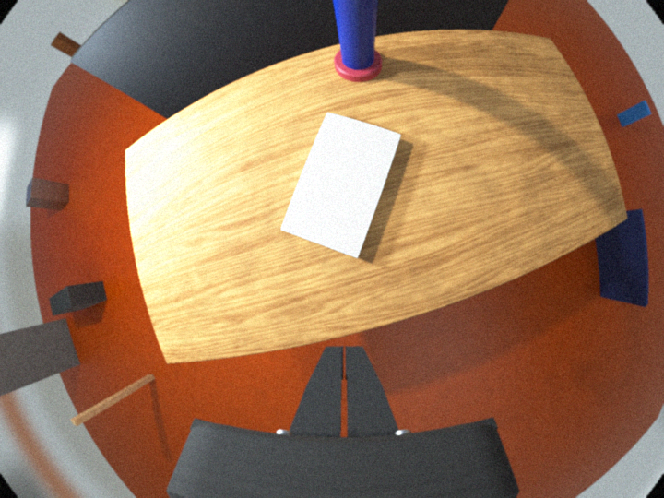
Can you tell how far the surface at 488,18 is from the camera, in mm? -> 467 mm
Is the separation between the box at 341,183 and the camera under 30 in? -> yep
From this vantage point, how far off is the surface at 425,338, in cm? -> 116.4 cm
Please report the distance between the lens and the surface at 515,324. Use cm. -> 110.2 cm
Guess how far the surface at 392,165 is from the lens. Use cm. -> 38.2 cm
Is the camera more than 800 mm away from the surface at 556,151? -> nope
